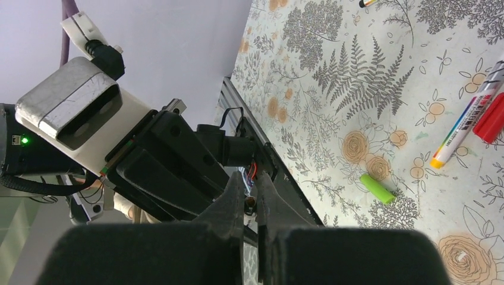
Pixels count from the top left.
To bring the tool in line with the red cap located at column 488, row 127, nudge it right.
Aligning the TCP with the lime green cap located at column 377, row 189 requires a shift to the right.
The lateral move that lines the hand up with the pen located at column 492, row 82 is seven inches right.
